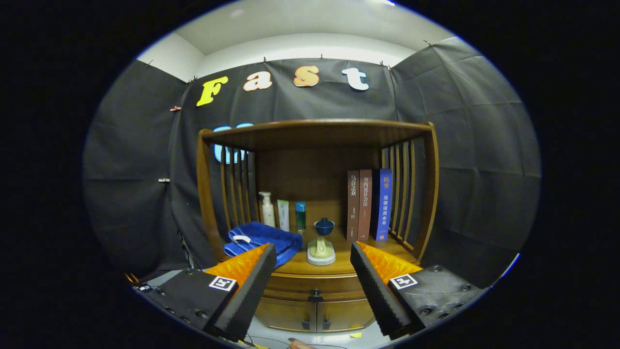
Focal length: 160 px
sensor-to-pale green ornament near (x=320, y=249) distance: 36.8 cm
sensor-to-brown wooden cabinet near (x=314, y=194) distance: 65.0 cm
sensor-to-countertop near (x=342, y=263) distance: 35.2 cm
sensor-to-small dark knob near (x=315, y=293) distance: 28.5 cm
